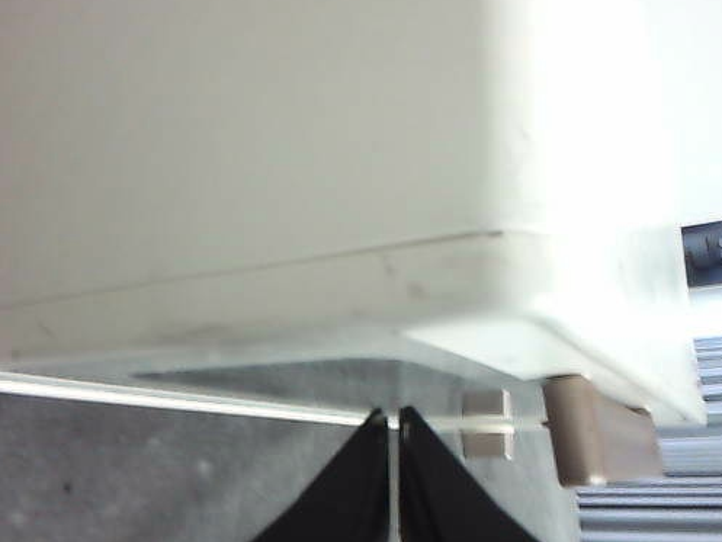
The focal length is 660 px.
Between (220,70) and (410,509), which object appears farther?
(220,70)

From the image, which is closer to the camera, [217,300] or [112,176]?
[217,300]

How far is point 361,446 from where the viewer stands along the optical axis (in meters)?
0.10

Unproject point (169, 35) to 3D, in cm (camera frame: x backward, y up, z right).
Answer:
(-15.1, 5.3, -4.3)

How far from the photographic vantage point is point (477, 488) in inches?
3.42

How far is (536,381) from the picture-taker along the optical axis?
0.17 metres

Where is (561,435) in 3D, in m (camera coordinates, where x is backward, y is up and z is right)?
(-0.166, -0.042, 0.051)

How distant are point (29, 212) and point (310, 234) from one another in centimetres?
8.3

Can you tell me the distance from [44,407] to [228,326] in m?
0.17

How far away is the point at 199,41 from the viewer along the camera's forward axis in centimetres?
14.5

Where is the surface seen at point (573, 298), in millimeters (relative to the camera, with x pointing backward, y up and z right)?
(-106, -5, 35)

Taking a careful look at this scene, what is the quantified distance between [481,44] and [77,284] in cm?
9.7

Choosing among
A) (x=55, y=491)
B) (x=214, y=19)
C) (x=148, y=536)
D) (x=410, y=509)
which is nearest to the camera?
(x=410, y=509)

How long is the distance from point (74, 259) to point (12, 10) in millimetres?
92

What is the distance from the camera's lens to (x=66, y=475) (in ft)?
0.84

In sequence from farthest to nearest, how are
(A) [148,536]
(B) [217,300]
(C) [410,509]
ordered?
(A) [148,536]
(B) [217,300]
(C) [410,509]

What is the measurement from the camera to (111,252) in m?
0.14

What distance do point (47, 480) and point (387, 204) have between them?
0.20 m

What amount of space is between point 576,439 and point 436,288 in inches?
3.38

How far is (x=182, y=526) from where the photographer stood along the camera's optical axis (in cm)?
30.0

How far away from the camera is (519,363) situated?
0.14 metres

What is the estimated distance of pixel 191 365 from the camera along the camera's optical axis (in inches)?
5.72

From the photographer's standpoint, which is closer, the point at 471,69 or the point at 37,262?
the point at 471,69
